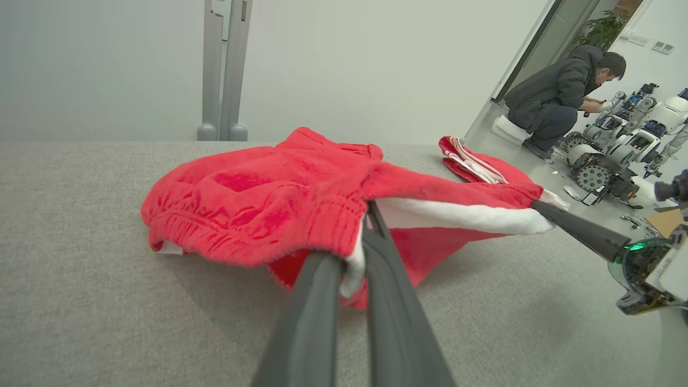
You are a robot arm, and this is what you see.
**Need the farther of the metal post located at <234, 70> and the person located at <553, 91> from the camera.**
Comparing the person located at <553, 91> and the metal post located at <234, 70>, the more distant object is the person.

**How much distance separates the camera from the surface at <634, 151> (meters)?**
The camera sees the surface at <634, 151> at a depth of 1.939 meters.

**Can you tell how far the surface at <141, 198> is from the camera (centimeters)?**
In camera coordinates, the surface at <141, 198> has a depth of 21.7 centimeters.

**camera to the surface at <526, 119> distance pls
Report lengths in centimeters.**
The estimated depth of the surface at <526, 119> from the camera is 216.6 centimeters.

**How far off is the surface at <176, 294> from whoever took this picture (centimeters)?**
The z-distance from the camera to the surface at <176, 294> is 16.7 centimeters.

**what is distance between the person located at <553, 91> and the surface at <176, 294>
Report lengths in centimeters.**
Straight-line distance, the person located at <553, 91> to the surface at <176, 294>: 269.6 centimeters.

